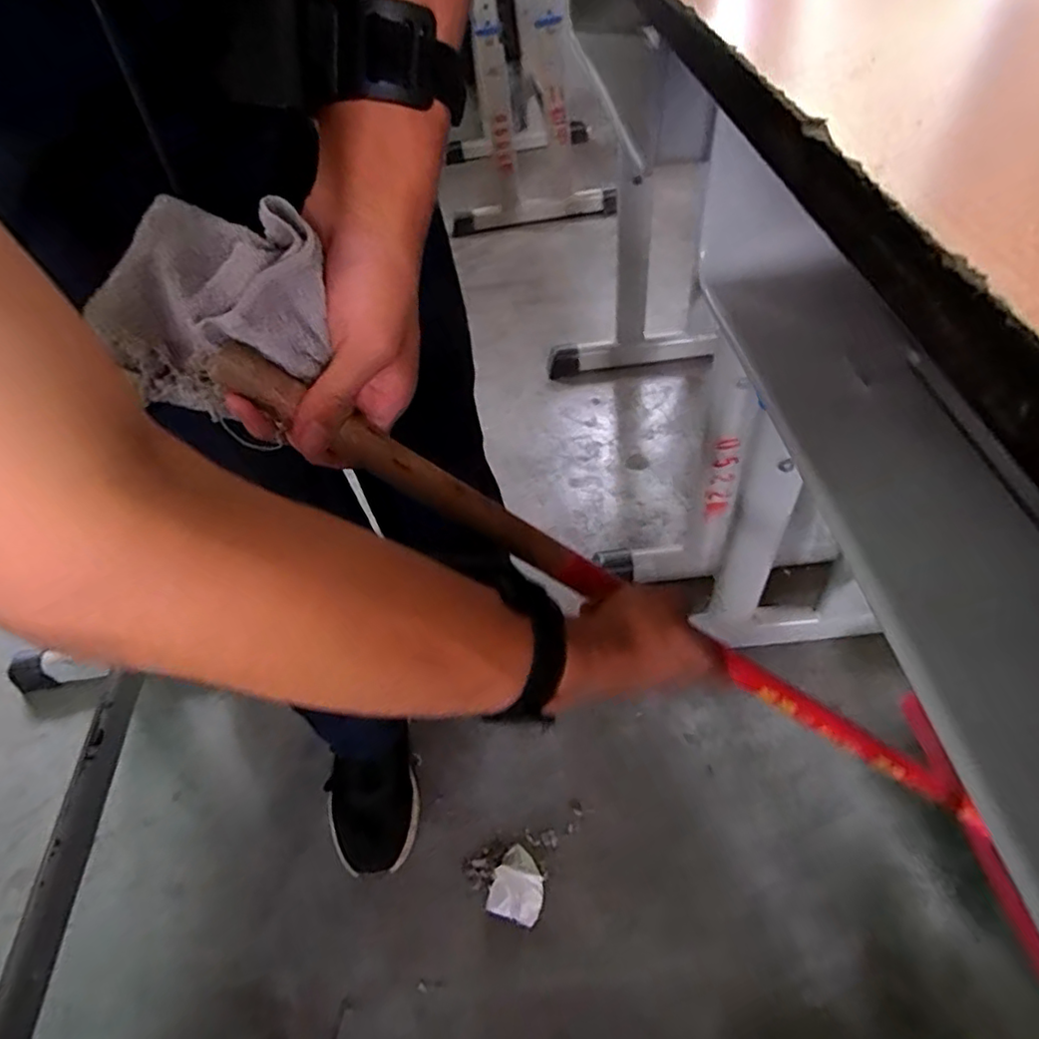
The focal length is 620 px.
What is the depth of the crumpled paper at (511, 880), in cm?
70.2
